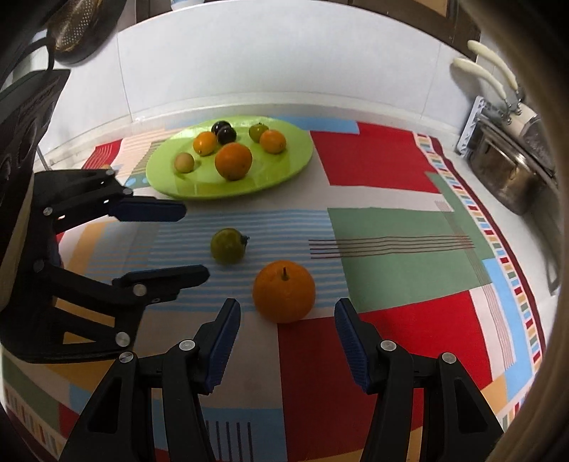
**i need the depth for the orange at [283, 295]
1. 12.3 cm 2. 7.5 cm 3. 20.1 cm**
1.

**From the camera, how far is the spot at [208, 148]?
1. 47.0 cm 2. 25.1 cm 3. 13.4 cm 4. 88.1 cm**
2.

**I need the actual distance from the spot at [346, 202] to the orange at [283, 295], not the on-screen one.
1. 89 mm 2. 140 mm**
2.

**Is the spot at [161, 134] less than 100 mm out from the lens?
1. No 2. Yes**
1.

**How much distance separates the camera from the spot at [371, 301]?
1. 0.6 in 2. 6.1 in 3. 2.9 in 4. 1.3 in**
2.

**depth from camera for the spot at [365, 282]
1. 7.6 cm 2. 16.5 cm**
2.

